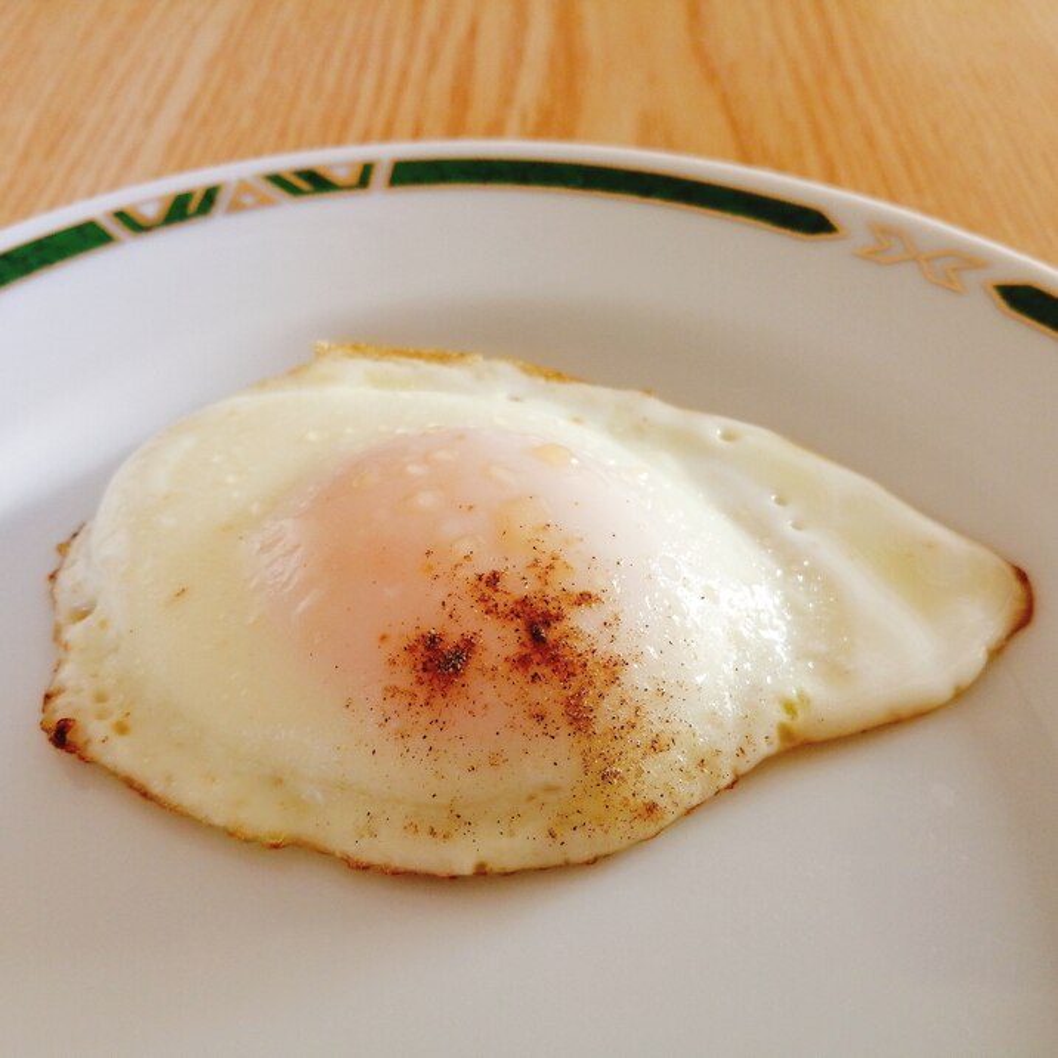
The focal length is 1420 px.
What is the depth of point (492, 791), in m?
0.158
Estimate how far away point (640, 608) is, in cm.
16.4
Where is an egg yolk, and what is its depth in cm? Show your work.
Location: (458, 584)
Edge pixels: (254, 563), (621, 602)
Span in the image = sqrt((621 - 254)^2 + (602 - 563)^2) = 369 px
Actual span ≈ 4.2 cm
Distance = focal length * actual span / span in the image = 1420 * 4.2 / 369 = 16.2 cm
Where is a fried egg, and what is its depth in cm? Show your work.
Location: (492, 612)
Edge pixels: (56, 627), (1024, 597)
Span in the image = sqrt((1024 - 56)^2 + (627 - 597)^2) = 968 px
Actual span ≈ 11.3 cm
Distance = focal length * actual span / span in the image = 1420 * 11.3 / 968 = 16.6 cm
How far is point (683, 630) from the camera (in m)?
0.165
